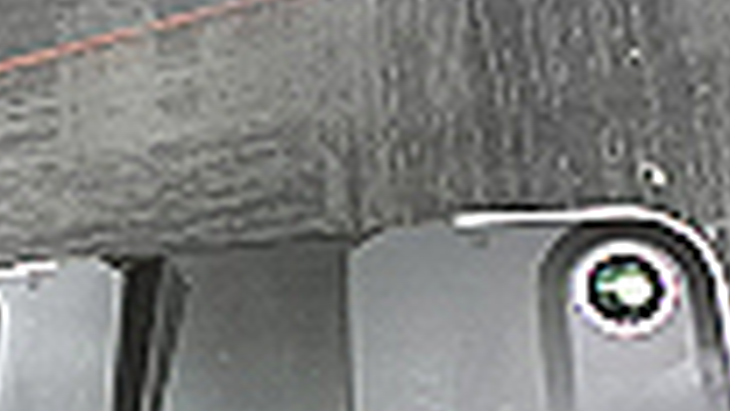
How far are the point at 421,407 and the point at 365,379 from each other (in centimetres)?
4.3

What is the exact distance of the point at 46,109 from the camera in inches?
34.45

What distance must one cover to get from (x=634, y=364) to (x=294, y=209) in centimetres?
46.0

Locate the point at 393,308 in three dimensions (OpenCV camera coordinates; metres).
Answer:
(0.019, 0.071, 0.424)

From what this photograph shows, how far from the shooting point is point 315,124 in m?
0.767

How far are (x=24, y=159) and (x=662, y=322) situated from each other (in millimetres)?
841

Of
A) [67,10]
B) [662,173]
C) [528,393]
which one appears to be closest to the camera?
[528,393]

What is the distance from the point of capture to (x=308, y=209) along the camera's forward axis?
74.6 centimetres

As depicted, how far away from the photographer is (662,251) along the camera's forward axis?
0.388 meters

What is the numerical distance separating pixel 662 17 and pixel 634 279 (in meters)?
0.422

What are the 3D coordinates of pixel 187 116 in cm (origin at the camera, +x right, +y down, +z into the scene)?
(-23.6, -11.7, 81.4)

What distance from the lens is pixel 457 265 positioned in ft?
1.381

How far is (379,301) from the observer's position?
16.88 inches

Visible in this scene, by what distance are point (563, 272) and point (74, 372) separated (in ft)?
1.250

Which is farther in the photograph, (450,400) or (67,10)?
(67,10)

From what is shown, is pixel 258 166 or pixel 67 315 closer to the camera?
pixel 67 315

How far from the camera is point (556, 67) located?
712 millimetres

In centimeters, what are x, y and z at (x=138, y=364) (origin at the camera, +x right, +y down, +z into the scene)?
(-18.3, 12.8, 47.7)

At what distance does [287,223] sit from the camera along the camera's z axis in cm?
74.7

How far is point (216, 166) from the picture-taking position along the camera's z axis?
0.788 metres

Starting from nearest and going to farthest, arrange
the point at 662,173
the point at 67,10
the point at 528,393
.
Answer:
the point at 528,393 → the point at 662,173 → the point at 67,10

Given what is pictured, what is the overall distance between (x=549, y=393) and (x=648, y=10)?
1.609 feet
